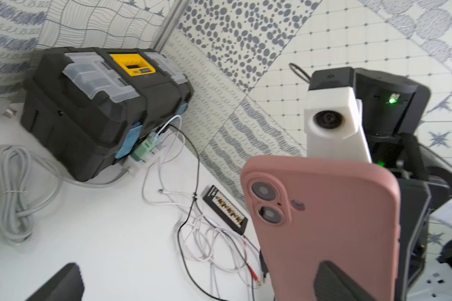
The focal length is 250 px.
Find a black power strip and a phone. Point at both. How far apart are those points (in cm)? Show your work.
Black power strip: at (217, 201), depth ≈ 71.8 cm
Phone: at (323, 206), depth ≈ 12.6 cm
Difference in the image plane ≈ 14.6 cm
Depth difference = 71.8 − 12.6 = 59.2 cm
Distance = √(difference in the image plane² + depth difference²) = √(14.6² + 59.2²) = 61.0 cm
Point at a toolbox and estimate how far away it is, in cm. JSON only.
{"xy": [101, 96], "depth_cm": 43.4}
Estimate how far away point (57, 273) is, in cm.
8.6
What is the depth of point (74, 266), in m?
0.091
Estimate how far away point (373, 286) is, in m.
0.140
